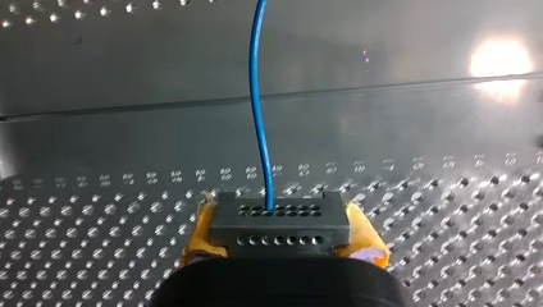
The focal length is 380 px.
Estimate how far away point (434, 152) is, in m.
0.267
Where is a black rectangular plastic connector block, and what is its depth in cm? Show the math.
Pixel: (302, 229)
Endpoints: (211, 224), (348, 224)
Size in pixels = 348 - 211 = 137 px
Actual size ≈ 3.9 cm
Distance from the camera = focal length * actual size / size in pixels = 380 * 3.9 / 137 = 10.8 cm
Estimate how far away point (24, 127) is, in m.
0.306
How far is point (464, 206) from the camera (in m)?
0.276
